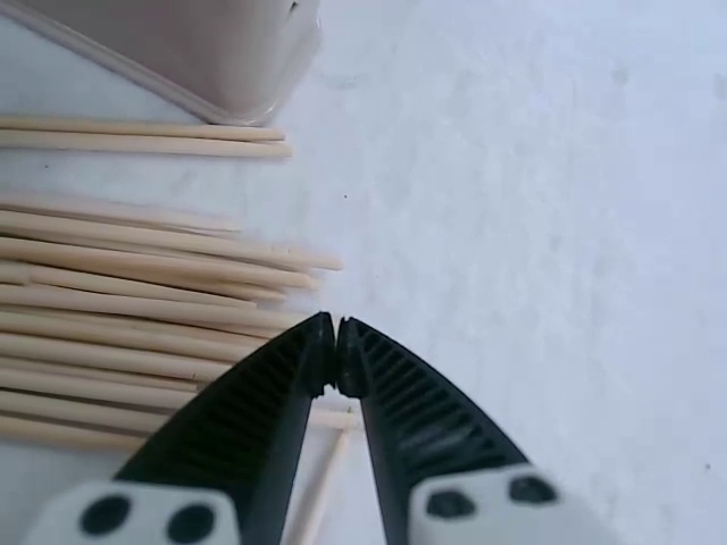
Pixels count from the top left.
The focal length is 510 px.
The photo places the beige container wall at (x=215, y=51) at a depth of 16.1 cm.
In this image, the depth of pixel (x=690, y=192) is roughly 22.9 cm.
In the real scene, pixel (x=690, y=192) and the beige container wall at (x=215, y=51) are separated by 20.5 cm, point to point.
